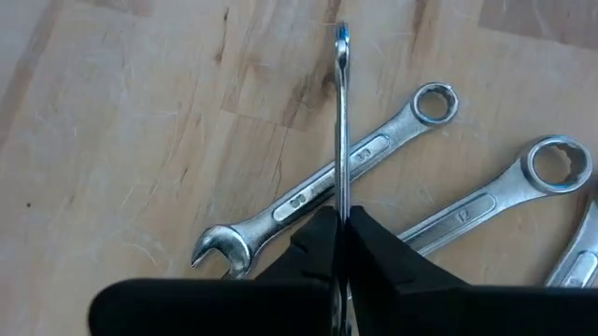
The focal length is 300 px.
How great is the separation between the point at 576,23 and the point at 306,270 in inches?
4.27

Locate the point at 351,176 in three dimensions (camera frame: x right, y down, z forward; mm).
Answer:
(16, 2, 95)

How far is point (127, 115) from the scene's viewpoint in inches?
4.19

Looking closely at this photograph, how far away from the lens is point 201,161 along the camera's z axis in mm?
101

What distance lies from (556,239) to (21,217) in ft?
0.576

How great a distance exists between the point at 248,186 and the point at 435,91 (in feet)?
0.218

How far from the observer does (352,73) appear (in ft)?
0.322

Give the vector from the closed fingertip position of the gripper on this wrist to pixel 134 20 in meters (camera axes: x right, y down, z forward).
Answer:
(-0.071, -0.074, 0.000)

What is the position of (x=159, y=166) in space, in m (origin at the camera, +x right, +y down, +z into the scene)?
(-0.049, -0.001, 0.103)

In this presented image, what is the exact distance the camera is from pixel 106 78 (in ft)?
0.357

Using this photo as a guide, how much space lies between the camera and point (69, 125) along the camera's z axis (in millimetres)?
109

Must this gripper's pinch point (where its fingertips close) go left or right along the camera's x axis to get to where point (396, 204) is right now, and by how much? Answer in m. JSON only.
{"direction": "right", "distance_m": 0.019}

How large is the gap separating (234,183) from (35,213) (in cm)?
7.5

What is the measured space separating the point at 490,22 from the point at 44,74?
0.515ft

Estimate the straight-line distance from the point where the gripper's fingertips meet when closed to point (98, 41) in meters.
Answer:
0.108

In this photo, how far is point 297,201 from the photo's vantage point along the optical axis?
95 mm

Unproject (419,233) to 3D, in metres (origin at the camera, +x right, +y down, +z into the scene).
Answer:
(0.035, 0.019, 0.090)

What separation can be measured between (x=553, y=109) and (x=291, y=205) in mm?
84

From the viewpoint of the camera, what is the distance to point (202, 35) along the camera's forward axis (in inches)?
4.16

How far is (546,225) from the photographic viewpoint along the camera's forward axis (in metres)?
0.086

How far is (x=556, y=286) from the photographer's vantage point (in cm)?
8.3

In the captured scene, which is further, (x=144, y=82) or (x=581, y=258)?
(x=144, y=82)

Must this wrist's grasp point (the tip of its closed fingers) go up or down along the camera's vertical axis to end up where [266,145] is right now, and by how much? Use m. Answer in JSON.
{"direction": "up", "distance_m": 0.028}
